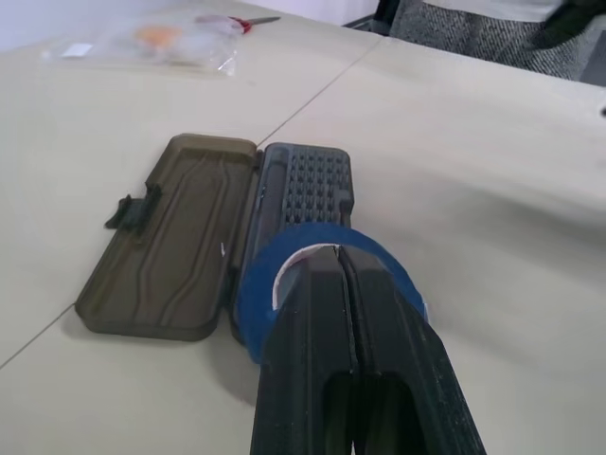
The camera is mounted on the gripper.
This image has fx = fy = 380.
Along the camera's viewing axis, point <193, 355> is 20 centimetres out.
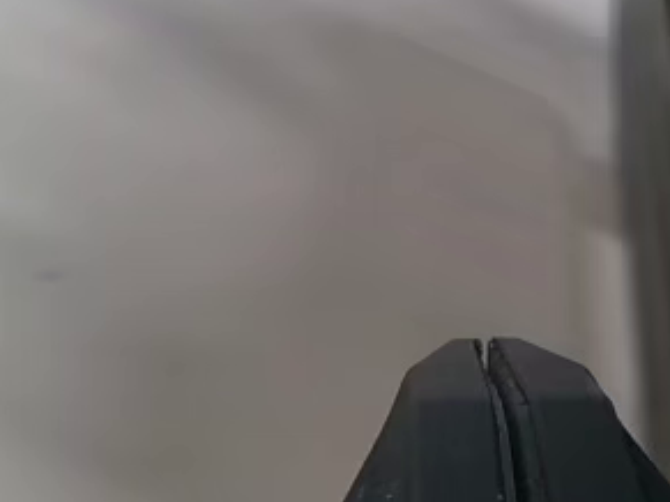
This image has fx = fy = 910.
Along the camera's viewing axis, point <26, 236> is 14 centimetres out.
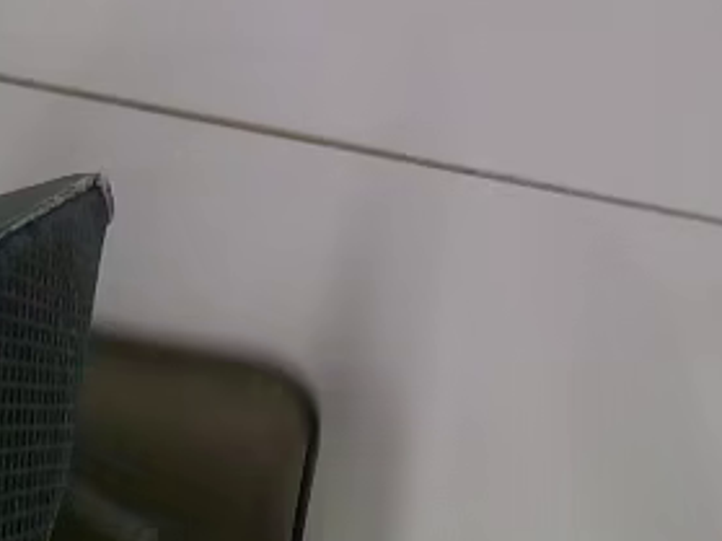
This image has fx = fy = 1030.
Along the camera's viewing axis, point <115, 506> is 19 centimetres out.
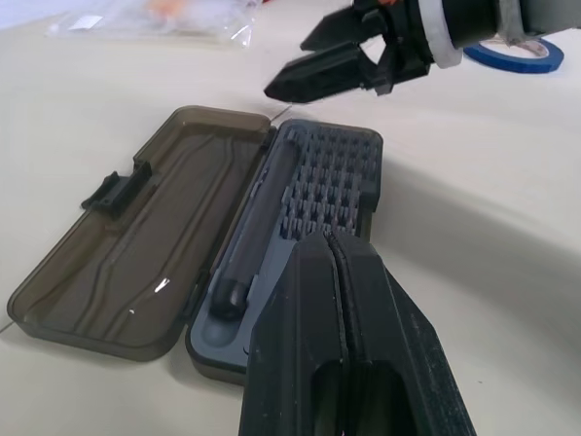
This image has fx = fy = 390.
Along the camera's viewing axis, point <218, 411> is 16 centimetres out.
